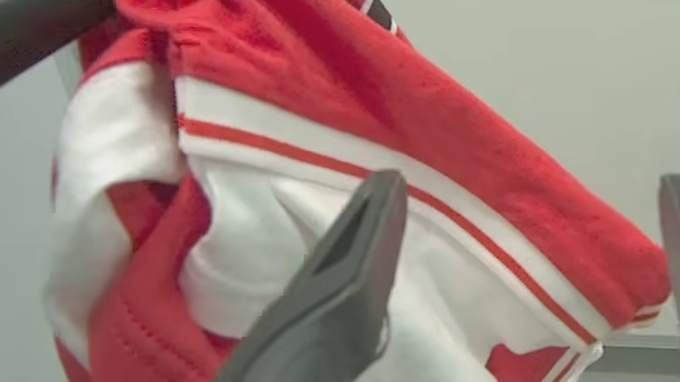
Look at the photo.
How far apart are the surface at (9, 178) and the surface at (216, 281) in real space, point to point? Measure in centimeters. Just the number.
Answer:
66.1
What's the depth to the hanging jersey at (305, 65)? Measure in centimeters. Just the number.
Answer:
16.5
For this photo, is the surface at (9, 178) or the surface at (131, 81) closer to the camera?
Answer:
surface at (131, 81)
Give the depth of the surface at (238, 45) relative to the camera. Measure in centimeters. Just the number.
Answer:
16.2
